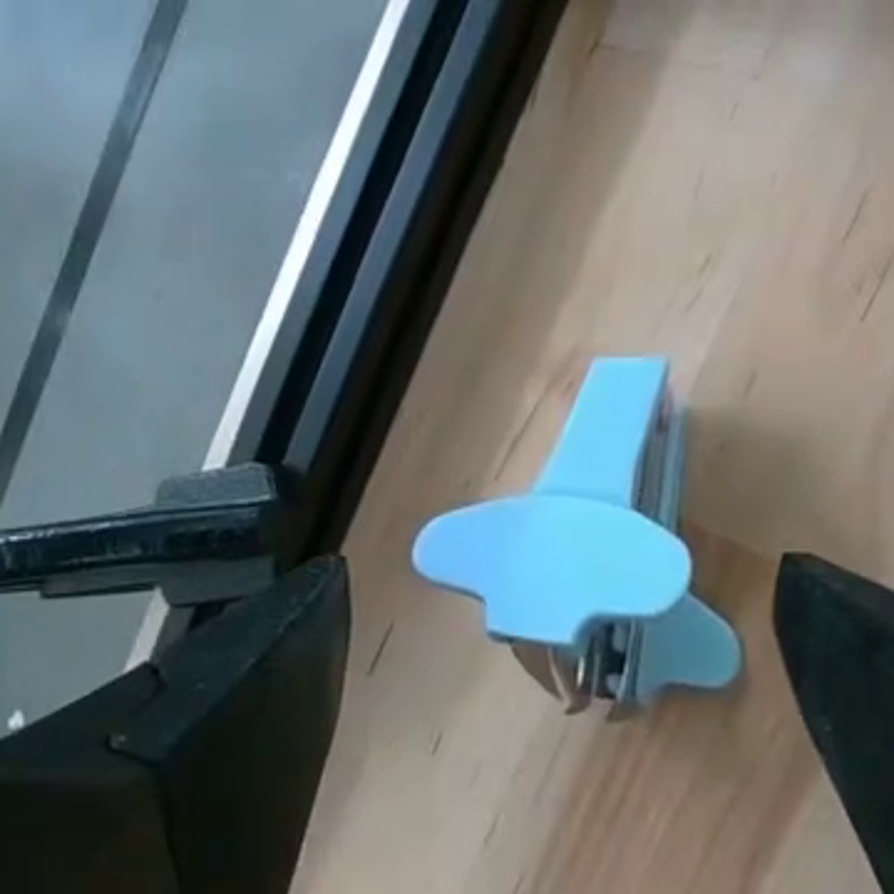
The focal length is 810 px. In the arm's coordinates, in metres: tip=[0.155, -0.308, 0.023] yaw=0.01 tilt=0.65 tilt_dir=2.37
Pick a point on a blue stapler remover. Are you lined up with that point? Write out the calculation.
Blue stapler remover: pixel (587, 559)
Where the gripper would land if lowered straight down: (580, 584)
Offset right in the image: about 0.004 m
Offset up in the image: about 0.004 m
Image right, in the arm's axes = (cos(yaw), sin(yaw)) = (cos(0.01), sin(0.01)) = (1.000, 0.010)
Image up, in the arm's axes = (-sin(yaw), cos(yaw)) = (-0.010, 1.000)
Move = offset right * image right + offset up * image up = 0.004 * (1.000, 0.010) + 0.004 * (-0.010, 1.000) = (0.004, 0.004) m
Target = tip + move = (0.155, -0.308) + (0.004, 0.004) = (0.159, -0.304) m
Distance to move = sqrt(0.004^2 + 0.004^2) = 0.006 m
Lined up (within 0.02 m)? 0.006 < 0.02, so yes
